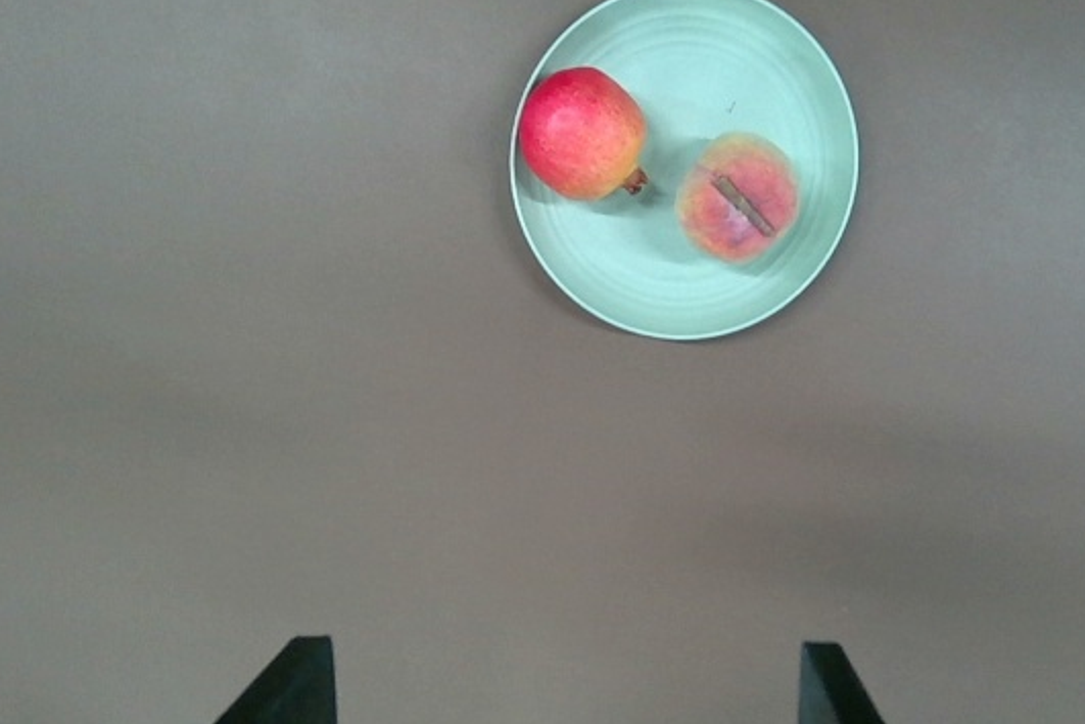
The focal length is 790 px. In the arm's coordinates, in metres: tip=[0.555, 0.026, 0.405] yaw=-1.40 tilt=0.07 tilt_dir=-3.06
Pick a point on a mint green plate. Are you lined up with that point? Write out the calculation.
Mint green plate: at (714, 62)
Where the gripper would land: (608, 349)
Offset right in the image: about 0.073 m
Offset up in the image: about 0.191 m
Image right, in the arm's axes = (cos(yaw), sin(yaw)) = (cos(-1.40), sin(-1.40)) = (0.170, -0.985)
Image up, in the arm's axes = (-sin(yaw), cos(yaw)) = (0.985, 0.170)
Move = offset right * image right + offset up * image up = 0.073 * (0.170, -0.985) + 0.191 * (0.985, 0.170) = (0.201, -0.039) m
Target = tip + move = (0.555, 0.026) + (0.201, -0.039) = (0.756, -0.013) m
Distance to move = sqrt(0.201^2 + (-0.039)^2) = 0.205 m
Lined up (within 0.02 m)? 0.205 >= 0.02, so no
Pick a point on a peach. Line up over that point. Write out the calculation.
Peach: at (736, 203)
Where the gripper would land: (608, 349)
Offset right in the image: about 0.079 m
Offset up in the image: about 0.099 m
Image right, in the arm's axes = (cos(yaw), sin(yaw)) = (cos(-1.40), sin(-1.40)) = (0.170, -0.985)
Image up, in the arm's axes = (-sin(yaw), cos(yaw)) = (0.985, 0.170)
Move = offset right * image right + offset up * image up = 0.079 * (0.170, -0.985) + 0.099 * (0.985, 0.170) = (0.111, -0.061) m
Target = tip + move = (0.555, 0.026) + (0.111, -0.061) = (0.666, -0.035) m
Distance to move = sqrt(0.111^2 + (-0.061)^2) = 0.127 m
Lined up before the move (within 0.02 m)? 0.127 >= 0.02, so no
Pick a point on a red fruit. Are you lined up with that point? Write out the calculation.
Red fruit: at (583, 131)
Where the gripper would land: (608, 349)
Offset right in the image: about -0.011 m
Offset up in the image: about 0.141 m
Image right, in the arm's axes = (cos(yaw), sin(yaw)) = (cos(-1.40), sin(-1.40)) = (0.170, -0.985)
Image up, in the arm's axes = (-sin(yaw), cos(yaw)) = (0.985, 0.170)
Move = offset right * image right + offset up * image up = -0.011 * (0.170, -0.985) + 0.141 * (0.985, 0.170) = (0.137, 0.035) m
Target = tip + move = (0.555, 0.026) + (0.137, 0.035) = (0.692, 0.061) m
Distance to move = sqrt(0.137^2 + 0.035^2) = 0.141 m
Lined up (within 0.02 m)? 0.141 >= 0.02, so no
